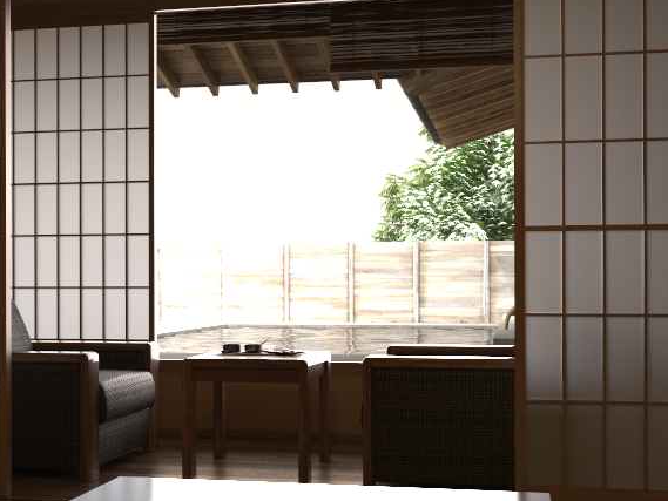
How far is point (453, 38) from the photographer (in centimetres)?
540

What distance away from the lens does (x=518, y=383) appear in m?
3.58

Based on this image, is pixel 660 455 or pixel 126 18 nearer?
pixel 126 18

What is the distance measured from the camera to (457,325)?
10672mm

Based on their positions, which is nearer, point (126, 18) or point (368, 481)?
point (368, 481)

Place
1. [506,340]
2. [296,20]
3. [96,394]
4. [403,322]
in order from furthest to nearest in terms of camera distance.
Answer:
[403,322] > [506,340] > [296,20] > [96,394]

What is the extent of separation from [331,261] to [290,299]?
0.64 metres

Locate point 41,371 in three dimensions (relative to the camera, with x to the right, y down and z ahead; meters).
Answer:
(-1.21, 0.50, 4.24)

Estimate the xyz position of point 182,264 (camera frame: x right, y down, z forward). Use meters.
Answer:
(-1.74, 0.16, 11.88)

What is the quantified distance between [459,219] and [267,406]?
34.3ft

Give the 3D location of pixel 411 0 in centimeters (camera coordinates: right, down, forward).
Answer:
(40, -129, 544)

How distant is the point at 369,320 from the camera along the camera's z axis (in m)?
11.5

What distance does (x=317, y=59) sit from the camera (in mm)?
6974

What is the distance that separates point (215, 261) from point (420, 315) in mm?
2408

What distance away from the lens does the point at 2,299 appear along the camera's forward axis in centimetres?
392

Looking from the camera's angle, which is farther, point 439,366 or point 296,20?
point 296,20

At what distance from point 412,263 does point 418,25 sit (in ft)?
20.2

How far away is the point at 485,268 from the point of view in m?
11.3

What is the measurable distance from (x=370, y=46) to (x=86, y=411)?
2444mm

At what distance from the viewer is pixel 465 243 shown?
1134cm

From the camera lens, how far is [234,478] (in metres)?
4.31

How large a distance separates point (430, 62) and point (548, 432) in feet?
7.65

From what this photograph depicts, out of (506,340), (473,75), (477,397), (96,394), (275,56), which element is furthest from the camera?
(473,75)
